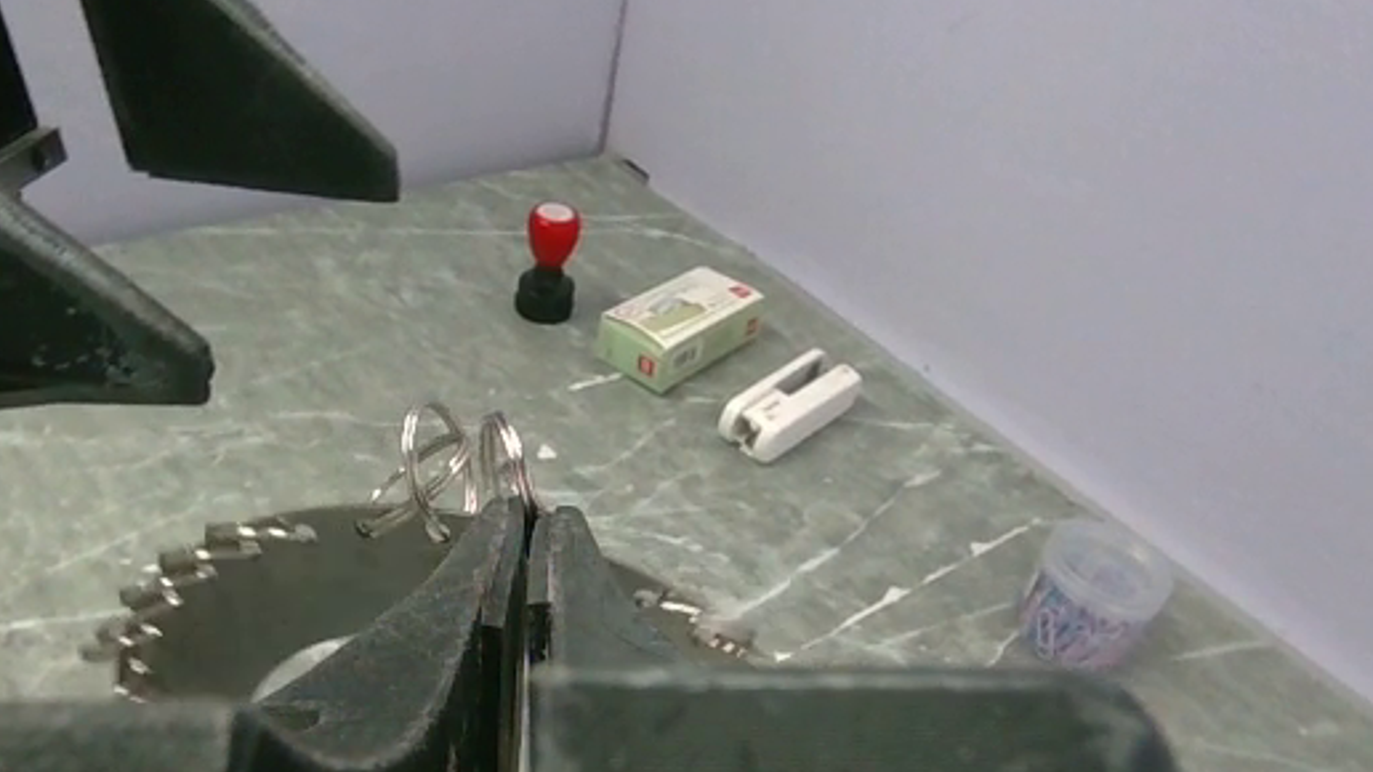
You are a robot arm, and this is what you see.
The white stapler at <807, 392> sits 64 centimeters from the camera.
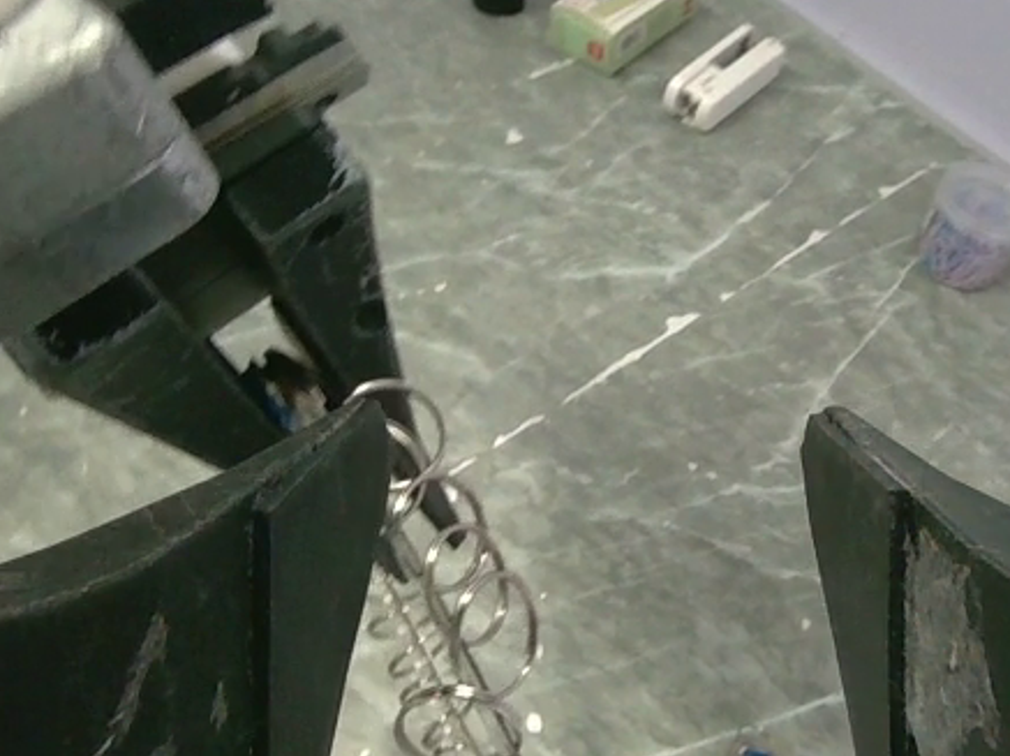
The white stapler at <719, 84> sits 62 centimeters from the camera.
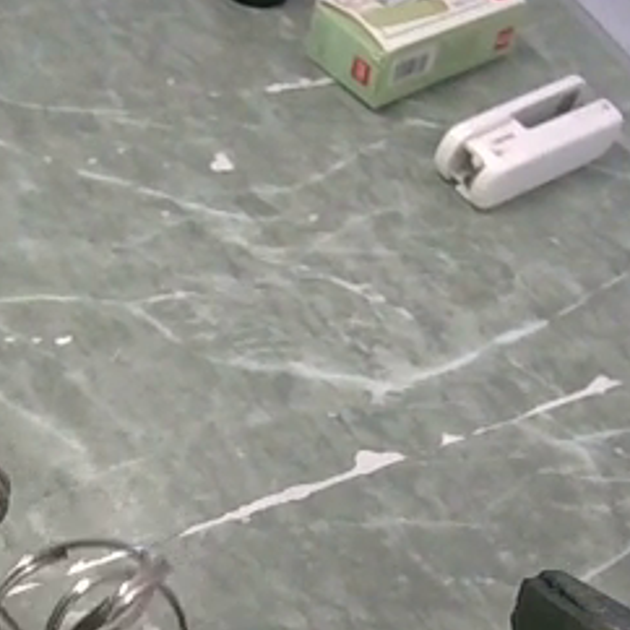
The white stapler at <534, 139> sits 50 centimeters from the camera.
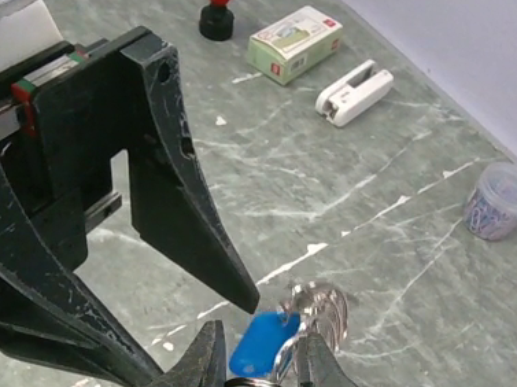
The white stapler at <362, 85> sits 60 centimeters from the camera.
